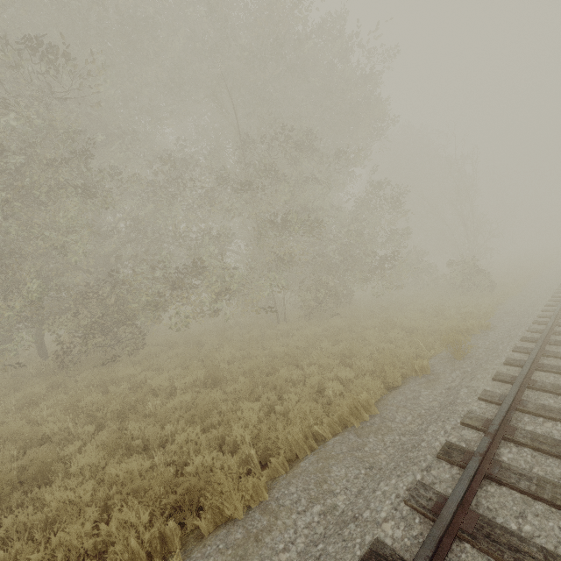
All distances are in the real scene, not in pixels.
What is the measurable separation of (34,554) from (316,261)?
13321 mm

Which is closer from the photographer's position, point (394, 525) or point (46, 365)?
point (394, 525)

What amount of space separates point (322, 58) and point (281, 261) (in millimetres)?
10148

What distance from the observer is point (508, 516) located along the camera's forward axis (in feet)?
9.95

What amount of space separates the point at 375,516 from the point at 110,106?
15485 mm

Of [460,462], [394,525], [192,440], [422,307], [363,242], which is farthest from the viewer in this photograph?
[363,242]

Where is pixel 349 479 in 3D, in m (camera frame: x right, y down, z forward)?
(0.96, 2.79, 3.92)

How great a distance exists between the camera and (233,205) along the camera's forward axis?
11.3 m

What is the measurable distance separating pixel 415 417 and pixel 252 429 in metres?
3.15

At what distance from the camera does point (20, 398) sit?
8.17 meters

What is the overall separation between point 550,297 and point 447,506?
1386 cm

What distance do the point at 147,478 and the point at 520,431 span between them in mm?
5755

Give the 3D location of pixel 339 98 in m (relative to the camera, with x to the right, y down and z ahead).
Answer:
(3.03, -9.32, 14.37)

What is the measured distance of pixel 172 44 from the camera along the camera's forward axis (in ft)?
38.0

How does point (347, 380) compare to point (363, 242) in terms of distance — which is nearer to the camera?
point (347, 380)

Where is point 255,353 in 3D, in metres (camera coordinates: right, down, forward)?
(-0.84, 2.45, 9.40)

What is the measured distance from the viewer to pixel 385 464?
13.6ft

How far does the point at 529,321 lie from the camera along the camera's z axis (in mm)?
9445

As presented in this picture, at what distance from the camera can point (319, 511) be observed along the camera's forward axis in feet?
11.5

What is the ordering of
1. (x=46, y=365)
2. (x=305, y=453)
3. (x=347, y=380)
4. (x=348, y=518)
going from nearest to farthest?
1. (x=348, y=518)
2. (x=305, y=453)
3. (x=347, y=380)
4. (x=46, y=365)

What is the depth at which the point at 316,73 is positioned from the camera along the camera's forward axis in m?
14.3

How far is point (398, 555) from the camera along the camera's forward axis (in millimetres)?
2719

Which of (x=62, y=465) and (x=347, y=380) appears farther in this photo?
(x=347, y=380)
